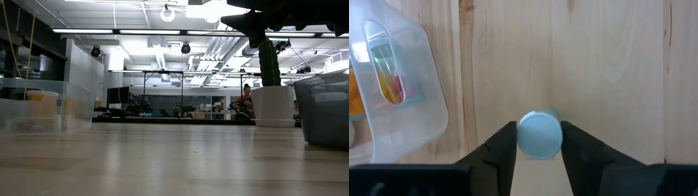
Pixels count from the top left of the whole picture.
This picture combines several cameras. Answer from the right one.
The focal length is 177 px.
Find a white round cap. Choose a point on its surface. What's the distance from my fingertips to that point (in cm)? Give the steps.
Where the fingertips would meet: at (541, 130), depth ≈ 11.0 cm
White round cap: at (540, 135), depth ≈ 9.3 cm
Forward = object depth - fingertip depth = 9.3 - 11.0 = -1.7 cm
Right of the fingertips ≈ -0.2 cm
Down from the fingertips ≈ 0.0 cm
Distance = √(forward² + right² + down²) = √((-1.7)² + (-0.2)² + 0.0²) = 1.7 cm
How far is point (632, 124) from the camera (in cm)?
14.9
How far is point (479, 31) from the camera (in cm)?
16.8
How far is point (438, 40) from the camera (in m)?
0.176
